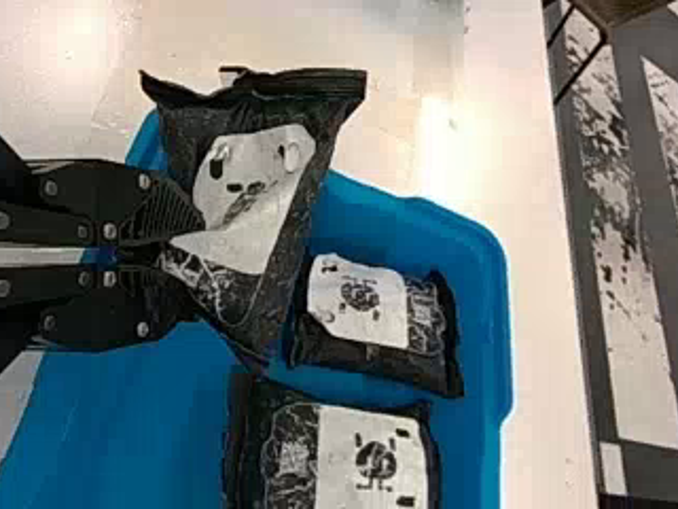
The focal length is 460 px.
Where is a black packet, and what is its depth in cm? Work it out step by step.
Position in the image: (316, 454)
Endpoints: (225, 441), (433, 441)
Apparent size = 433 - 225 = 208 px
True size: about 12.3 cm
Depth = focal length * true size / apparent size = 460 * 12.3 / 208 = 27.2 cm
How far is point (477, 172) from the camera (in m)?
0.451
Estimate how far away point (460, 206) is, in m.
0.422
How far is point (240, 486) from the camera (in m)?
0.243
